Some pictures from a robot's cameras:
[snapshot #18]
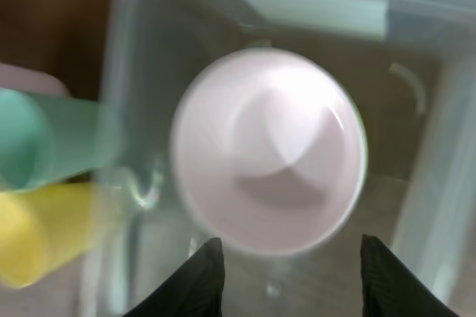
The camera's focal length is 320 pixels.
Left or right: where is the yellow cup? Left
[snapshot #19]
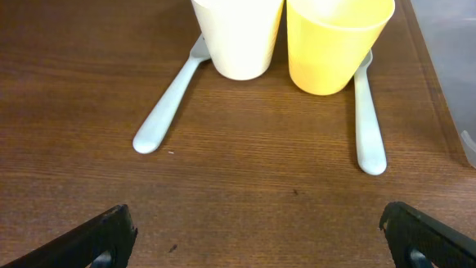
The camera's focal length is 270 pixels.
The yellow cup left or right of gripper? Right
